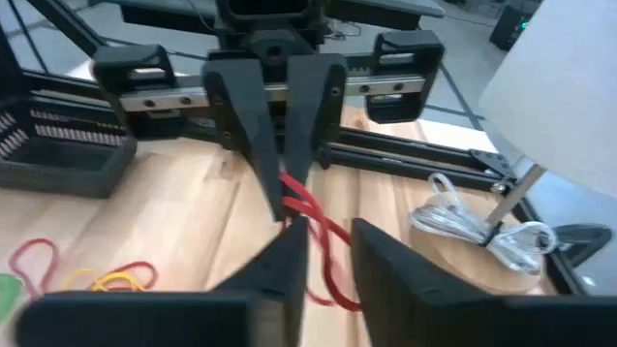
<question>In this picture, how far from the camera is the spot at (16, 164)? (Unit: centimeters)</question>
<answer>31.0</answer>
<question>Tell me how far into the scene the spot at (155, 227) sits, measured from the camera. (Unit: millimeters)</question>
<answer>331</answer>
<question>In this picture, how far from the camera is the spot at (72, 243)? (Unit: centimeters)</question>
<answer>30.1</answer>
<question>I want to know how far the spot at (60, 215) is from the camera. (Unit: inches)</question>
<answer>12.6</answer>
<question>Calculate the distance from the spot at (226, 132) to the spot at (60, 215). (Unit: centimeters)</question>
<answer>26.3</answer>
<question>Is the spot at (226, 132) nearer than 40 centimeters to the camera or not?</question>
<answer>yep</answer>
